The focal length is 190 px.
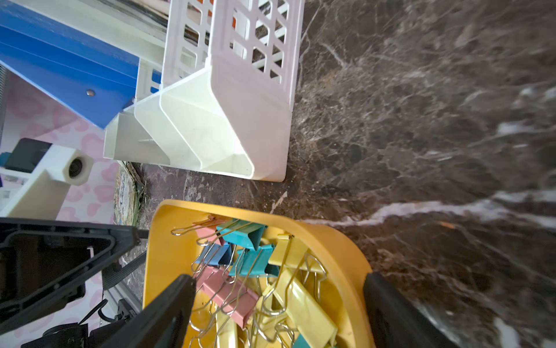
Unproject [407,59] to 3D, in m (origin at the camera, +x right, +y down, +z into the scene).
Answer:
(0.089, -0.073, 0.131)

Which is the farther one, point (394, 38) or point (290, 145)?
point (290, 145)

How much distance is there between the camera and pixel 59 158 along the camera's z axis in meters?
0.18

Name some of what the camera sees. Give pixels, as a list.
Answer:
- box wall (354, 271)

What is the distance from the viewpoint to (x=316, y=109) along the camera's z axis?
17.3 cm

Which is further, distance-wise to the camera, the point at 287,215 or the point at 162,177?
the point at 162,177

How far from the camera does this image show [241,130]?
14.3 centimetres

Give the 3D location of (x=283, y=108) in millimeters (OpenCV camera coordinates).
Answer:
(7, -56, 178)

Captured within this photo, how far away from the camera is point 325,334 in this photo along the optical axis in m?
0.13

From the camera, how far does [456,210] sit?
0.11 metres

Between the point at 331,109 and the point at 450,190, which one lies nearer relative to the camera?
the point at 450,190

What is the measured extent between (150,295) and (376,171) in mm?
265

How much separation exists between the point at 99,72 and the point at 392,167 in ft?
1.09

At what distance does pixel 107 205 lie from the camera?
629 millimetres

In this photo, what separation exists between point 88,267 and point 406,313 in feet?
0.68

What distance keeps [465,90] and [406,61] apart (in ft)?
0.13

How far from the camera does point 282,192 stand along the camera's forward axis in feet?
0.62

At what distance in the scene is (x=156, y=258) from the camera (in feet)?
0.74
